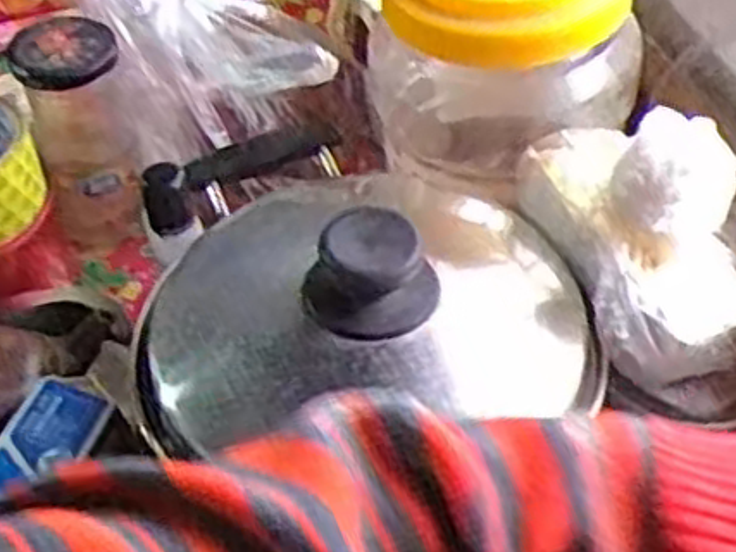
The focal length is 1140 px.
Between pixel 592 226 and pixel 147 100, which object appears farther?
pixel 147 100

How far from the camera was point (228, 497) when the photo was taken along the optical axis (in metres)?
0.27

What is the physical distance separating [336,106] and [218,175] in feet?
0.52

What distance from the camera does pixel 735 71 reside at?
1.852 ft

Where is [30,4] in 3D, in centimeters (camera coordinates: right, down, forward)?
(-26.1, -21.0, 88.2)

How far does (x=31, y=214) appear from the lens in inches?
24.54

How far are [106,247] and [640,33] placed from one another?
349mm

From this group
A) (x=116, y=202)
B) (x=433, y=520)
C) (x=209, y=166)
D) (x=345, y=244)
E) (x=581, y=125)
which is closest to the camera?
(x=433, y=520)

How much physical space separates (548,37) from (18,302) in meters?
0.32

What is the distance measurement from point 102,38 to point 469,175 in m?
0.23

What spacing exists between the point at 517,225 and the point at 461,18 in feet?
0.35

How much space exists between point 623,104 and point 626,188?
0.08m

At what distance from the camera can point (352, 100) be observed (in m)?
0.76

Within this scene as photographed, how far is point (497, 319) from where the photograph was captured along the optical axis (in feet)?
1.80

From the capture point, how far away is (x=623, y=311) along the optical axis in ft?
1.60

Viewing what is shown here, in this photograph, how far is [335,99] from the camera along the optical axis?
2.478ft

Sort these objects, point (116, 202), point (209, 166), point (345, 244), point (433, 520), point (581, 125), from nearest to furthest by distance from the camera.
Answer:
point (433, 520)
point (345, 244)
point (581, 125)
point (209, 166)
point (116, 202)

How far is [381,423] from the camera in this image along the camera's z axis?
11.72 inches

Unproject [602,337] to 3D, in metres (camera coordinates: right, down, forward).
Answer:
(0.101, 0.026, 0.492)

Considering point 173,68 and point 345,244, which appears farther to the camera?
point 173,68

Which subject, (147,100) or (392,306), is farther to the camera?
(147,100)

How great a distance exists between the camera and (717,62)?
570 millimetres

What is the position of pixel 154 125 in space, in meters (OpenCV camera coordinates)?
(-0.134, -0.095, 0.716)
